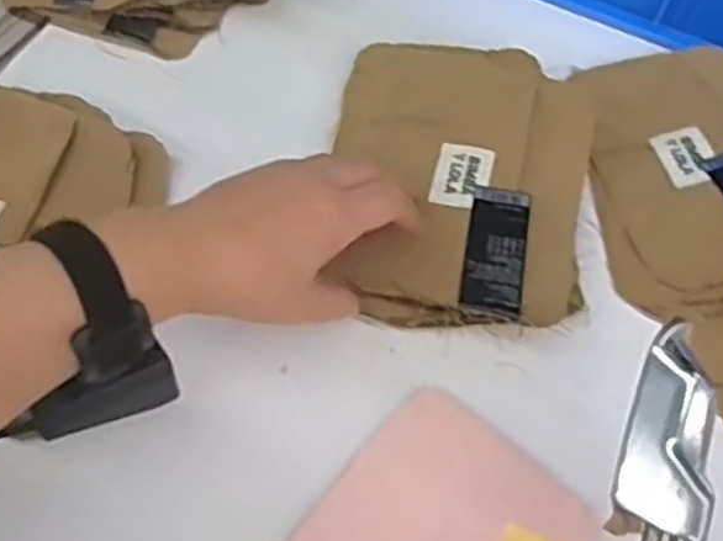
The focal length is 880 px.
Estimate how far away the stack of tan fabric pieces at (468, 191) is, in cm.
55.9
